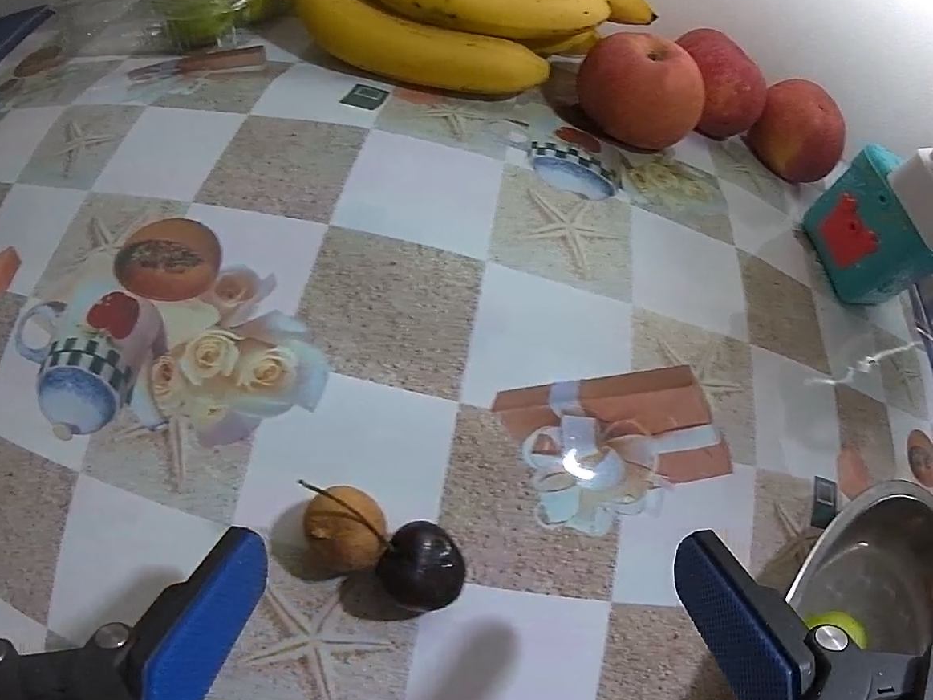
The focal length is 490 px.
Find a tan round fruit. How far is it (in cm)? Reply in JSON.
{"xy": [335, 529], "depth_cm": 13.1}
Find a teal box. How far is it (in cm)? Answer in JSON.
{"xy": [866, 239], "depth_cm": 21.3}
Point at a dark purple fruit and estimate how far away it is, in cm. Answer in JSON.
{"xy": [419, 569], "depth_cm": 13.4}
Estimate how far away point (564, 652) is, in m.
0.15
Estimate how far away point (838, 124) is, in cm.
23.6
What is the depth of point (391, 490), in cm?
15.9
